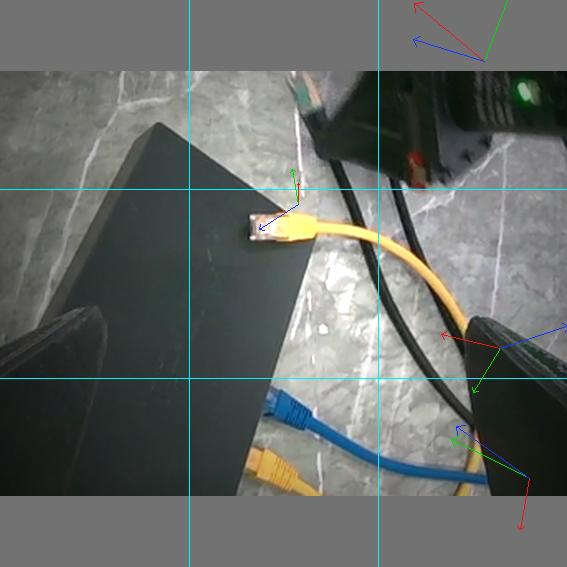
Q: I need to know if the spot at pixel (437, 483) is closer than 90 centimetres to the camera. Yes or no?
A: yes
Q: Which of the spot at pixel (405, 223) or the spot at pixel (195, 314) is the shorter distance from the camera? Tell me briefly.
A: the spot at pixel (195, 314)
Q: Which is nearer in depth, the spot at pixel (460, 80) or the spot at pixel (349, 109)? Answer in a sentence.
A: I'd say the spot at pixel (460, 80).
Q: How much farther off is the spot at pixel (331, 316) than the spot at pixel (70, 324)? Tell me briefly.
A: By about 22.7 centimetres.
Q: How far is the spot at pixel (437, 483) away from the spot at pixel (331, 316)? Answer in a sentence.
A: I'd say 12.1 centimetres.
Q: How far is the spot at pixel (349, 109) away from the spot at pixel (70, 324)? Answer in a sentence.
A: I'd say 24.7 centimetres.
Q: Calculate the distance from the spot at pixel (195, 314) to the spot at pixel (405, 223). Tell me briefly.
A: Roughly 18.1 centimetres in a straight line.
